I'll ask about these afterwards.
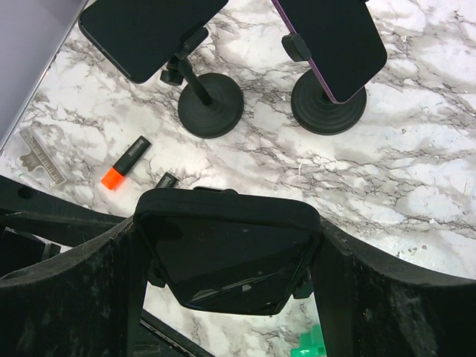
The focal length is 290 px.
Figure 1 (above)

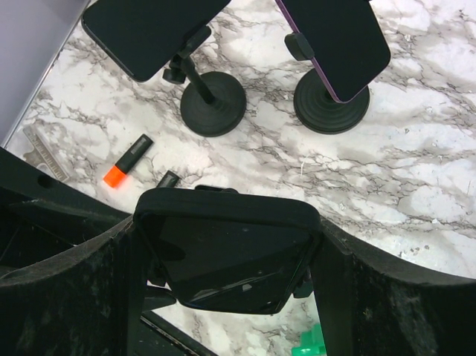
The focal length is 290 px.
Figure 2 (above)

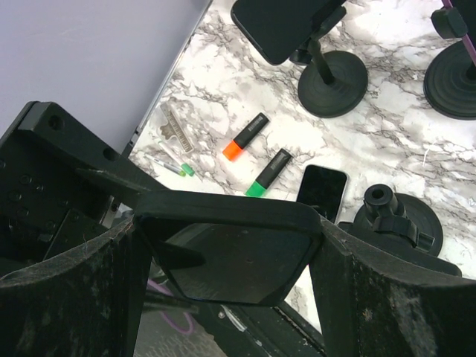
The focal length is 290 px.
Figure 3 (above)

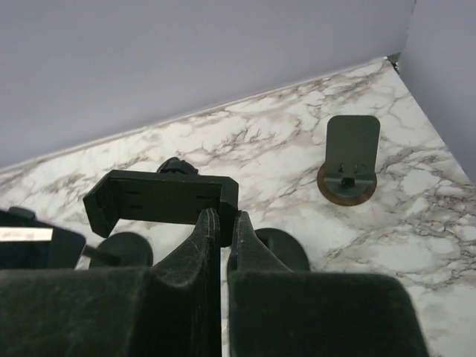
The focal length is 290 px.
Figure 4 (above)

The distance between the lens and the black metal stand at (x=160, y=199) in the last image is 14.7 cm.
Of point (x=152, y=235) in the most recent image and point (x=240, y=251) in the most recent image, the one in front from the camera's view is point (x=240, y=251) in the most recent image.
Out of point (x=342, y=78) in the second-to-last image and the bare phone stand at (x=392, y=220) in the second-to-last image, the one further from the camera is point (x=342, y=78) in the second-to-last image.
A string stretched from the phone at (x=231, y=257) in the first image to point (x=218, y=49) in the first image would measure 46.4 cm.
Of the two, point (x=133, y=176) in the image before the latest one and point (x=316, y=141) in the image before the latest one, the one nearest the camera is point (x=133, y=176) in the image before the latest one.
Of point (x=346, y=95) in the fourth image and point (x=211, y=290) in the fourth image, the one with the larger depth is point (x=346, y=95) in the fourth image.
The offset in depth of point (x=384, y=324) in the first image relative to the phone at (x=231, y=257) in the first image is -6.4 cm.
